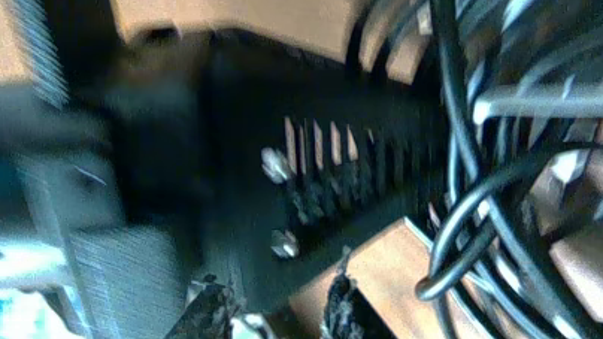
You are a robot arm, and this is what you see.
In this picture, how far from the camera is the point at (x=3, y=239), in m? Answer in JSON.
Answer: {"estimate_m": 0.102}
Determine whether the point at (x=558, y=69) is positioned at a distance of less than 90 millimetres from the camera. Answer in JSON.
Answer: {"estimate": false}
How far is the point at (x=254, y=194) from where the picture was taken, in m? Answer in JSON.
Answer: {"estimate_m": 0.103}
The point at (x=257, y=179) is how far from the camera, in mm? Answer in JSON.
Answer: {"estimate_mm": 102}
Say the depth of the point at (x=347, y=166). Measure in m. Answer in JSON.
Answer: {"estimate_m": 0.116}
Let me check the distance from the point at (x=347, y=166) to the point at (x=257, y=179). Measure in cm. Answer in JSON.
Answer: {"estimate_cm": 2.4}
